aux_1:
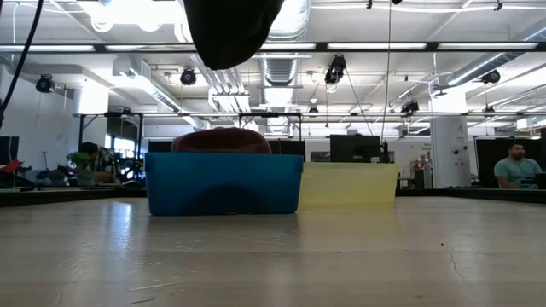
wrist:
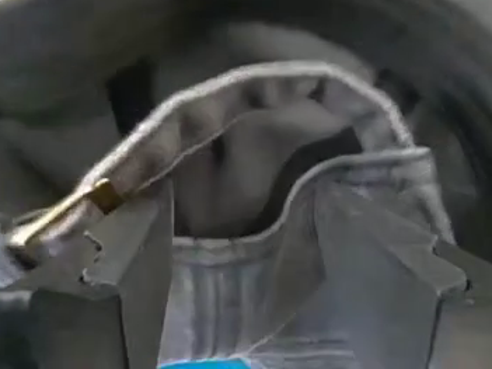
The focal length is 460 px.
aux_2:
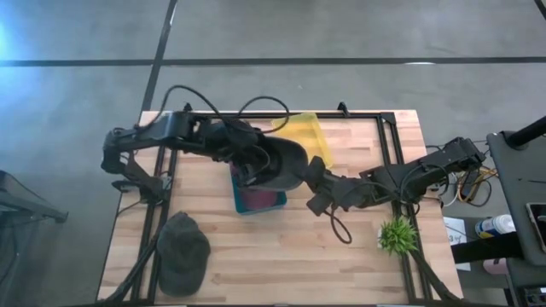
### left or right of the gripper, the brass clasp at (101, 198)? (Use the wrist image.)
left

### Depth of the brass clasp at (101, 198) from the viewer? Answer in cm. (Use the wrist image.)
about 9.1 cm

